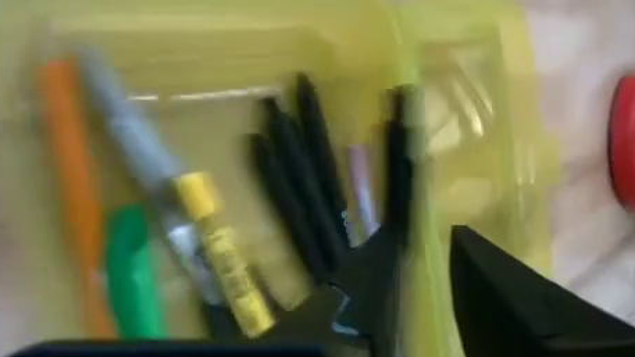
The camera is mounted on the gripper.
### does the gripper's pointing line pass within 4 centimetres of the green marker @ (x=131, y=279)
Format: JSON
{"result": false}

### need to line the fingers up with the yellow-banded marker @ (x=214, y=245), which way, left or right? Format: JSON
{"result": "left"}

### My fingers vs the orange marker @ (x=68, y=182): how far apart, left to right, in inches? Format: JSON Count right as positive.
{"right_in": -4.2}

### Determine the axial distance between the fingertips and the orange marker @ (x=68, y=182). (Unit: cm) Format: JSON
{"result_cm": 2.9}

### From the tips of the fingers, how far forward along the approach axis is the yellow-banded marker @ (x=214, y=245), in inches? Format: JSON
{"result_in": 1.5}

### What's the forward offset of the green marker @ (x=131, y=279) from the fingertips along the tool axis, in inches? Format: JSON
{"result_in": 1.0}

